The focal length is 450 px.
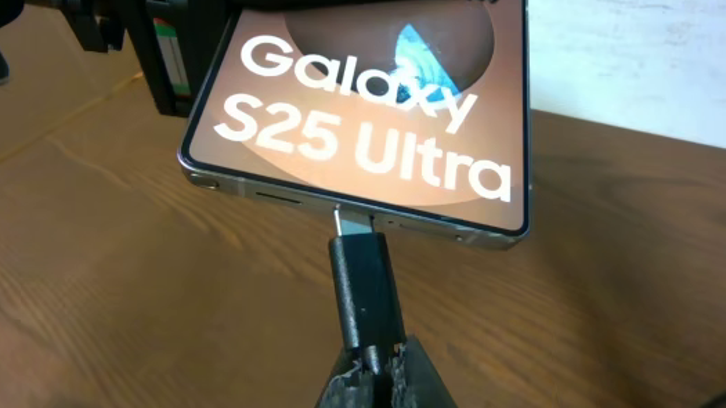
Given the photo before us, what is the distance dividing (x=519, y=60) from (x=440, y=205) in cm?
4.8

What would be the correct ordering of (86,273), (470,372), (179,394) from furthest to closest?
(86,273), (179,394), (470,372)

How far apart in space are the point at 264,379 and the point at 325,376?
5.3 centimetres

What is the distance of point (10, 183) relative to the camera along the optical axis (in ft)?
2.213

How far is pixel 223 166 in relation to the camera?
0.314ft

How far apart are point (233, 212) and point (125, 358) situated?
0.631 ft

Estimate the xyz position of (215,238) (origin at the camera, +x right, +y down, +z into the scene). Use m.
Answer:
(-0.167, 0.039, 0.509)

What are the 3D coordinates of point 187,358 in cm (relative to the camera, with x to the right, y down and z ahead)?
(-15.9, 14.0, 40.4)

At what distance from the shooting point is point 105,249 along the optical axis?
1.736 ft

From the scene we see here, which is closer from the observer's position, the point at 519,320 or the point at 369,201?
the point at 369,201

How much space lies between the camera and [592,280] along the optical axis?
384mm

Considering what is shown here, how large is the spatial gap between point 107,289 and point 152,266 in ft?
0.168

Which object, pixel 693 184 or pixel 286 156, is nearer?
pixel 286 156

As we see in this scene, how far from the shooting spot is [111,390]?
1.295ft

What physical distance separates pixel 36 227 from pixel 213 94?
0.624m

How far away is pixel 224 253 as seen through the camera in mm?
490

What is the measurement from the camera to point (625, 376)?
322 millimetres

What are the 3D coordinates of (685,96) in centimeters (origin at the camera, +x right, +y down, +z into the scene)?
(32.5, -10.9, 44.5)

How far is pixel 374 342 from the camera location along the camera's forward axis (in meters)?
0.087

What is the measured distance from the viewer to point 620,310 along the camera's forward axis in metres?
0.360

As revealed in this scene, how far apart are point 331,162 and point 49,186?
2.322 feet

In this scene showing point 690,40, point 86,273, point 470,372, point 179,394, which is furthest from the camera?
point 86,273

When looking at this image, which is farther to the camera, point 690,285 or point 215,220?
point 215,220
